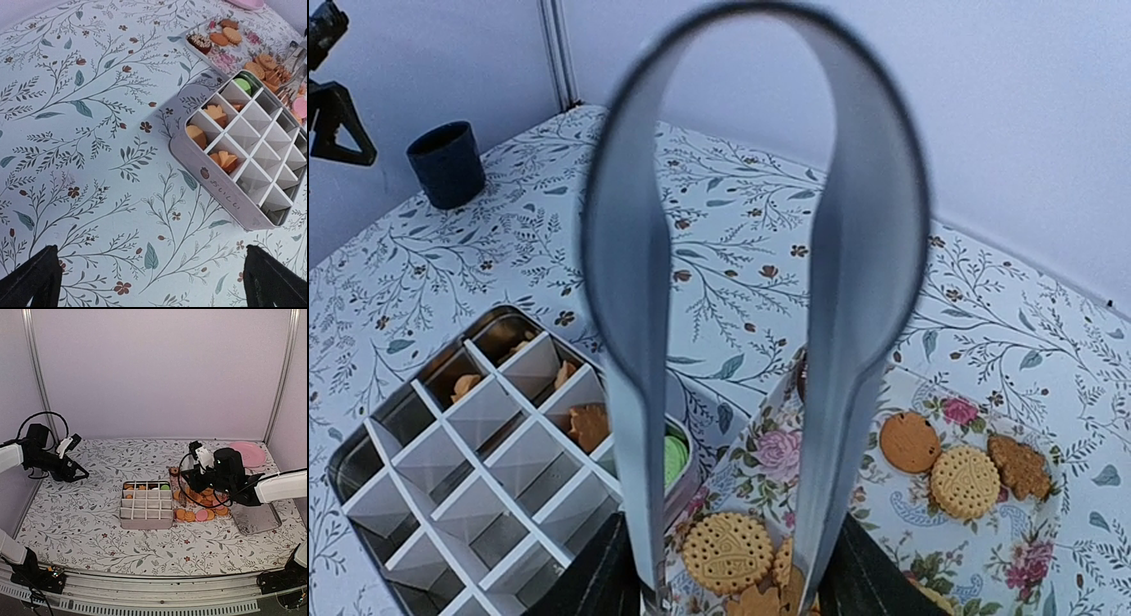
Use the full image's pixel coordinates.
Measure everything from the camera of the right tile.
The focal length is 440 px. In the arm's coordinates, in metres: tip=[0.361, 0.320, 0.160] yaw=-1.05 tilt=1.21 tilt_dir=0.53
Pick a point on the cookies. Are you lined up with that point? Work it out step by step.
Cookies: at (727, 549)
Spot straight below the gripper: (734, 595)
Offset right in the image ≈ -0.003 m
Offset up in the image ≈ 0.025 m
Image right, in the arm's axes = (cos(yaw), sin(yaw)) = (cos(-1.05), sin(-1.05)) = (0.498, -0.867)
Image up, in the arm's axes = (-sin(yaw), cos(yaw)) = (0.867, 0.498)
Move = offset right * image right + offset up * image up = -0.003 * (0.498, -0.867) + 0.025 * (0.867, 0.498) = (0.020, 0.015) m
New position = tip + move = (0.361, 0.320) + (0.020, 0.015) = (0.381, 0.335) m
Distance to move = sqrt(0.020^2 + 0.015^2) = 0.025 m
Lined up (within 0.02 m)? 0.025 >= 0.02, so no
